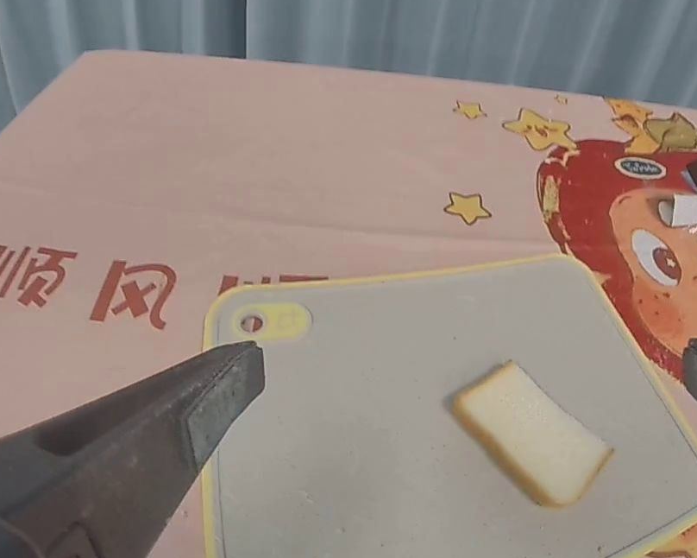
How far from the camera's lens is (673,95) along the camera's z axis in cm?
100.5

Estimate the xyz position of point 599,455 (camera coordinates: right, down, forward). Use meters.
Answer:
(0.124, 0.101, 0.217)

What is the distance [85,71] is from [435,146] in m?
0.400

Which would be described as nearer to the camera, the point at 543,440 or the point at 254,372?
the point at 254,372

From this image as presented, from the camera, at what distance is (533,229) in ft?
1.119

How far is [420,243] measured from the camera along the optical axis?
326 millimetres

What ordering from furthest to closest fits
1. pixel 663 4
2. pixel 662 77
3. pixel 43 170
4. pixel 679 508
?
1. pixel 662 77
2. pixel 663 4
3. pixel 43 170
4. pixel 679 508

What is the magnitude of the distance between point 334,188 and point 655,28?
1059mm

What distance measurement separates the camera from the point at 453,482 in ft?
0.729

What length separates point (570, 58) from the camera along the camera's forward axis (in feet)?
3.052

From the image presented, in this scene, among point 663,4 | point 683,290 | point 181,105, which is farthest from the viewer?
point 663,4

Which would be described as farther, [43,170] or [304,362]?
[43,170]

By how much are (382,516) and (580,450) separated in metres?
0.103

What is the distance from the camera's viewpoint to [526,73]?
975 mm

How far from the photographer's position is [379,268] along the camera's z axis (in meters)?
0.311

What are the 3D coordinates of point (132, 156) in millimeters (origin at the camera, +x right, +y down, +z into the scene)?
(-186, -92, 366)

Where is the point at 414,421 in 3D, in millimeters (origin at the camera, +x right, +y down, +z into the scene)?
(32, 76, 242)

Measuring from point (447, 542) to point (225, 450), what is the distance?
0.111m

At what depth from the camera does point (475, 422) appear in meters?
0.232

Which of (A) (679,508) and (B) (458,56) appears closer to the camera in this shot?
(A) (679,508)

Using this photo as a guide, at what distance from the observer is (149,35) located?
3.065 feet

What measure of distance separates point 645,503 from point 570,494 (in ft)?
0.156

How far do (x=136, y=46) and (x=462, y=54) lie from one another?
785 mm
